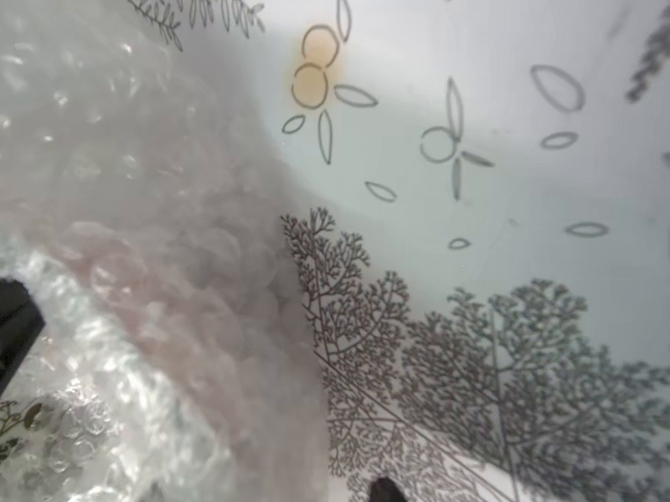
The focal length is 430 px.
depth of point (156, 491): 7.9cm
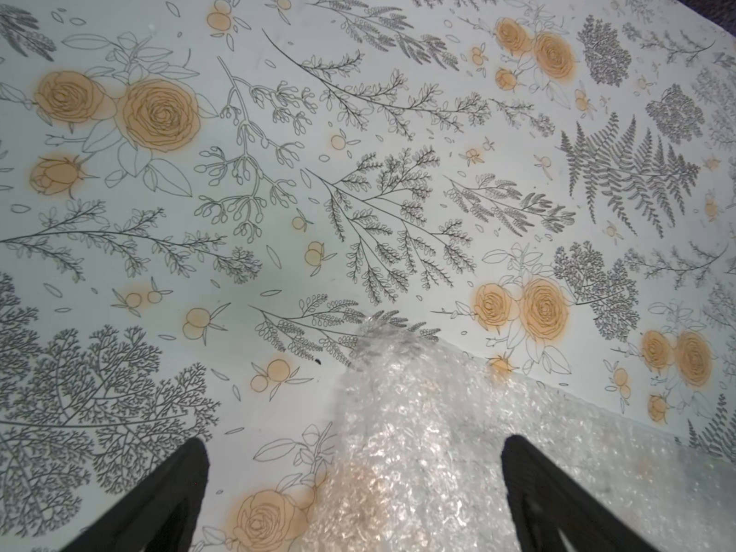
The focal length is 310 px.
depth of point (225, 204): 16.3cm
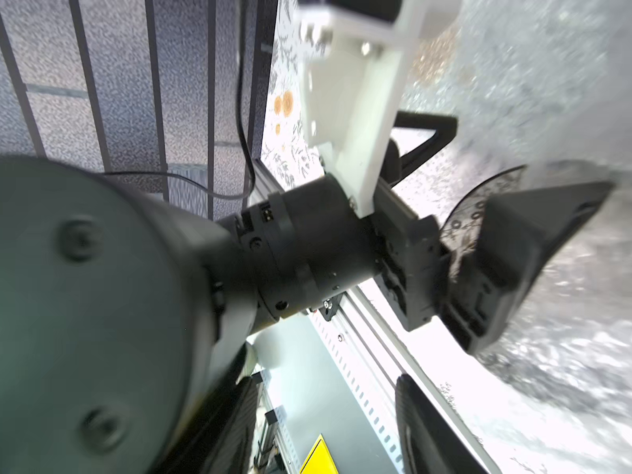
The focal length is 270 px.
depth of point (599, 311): 15.3cm
